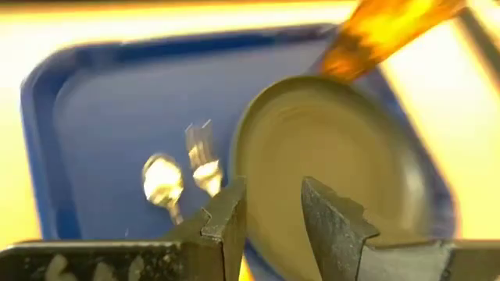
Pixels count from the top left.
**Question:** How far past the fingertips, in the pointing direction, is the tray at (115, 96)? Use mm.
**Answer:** Approximately 184 millimeters.

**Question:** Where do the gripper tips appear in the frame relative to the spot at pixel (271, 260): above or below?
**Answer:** Above.

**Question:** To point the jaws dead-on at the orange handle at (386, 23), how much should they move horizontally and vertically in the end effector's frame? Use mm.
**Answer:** Right by 141 millimeters, then up by 86 millimeters.

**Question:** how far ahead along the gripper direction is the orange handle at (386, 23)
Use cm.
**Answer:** Approximately 21.7 centimeters.

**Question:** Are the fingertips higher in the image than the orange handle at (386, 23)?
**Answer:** No.

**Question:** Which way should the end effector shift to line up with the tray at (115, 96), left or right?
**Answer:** Left.

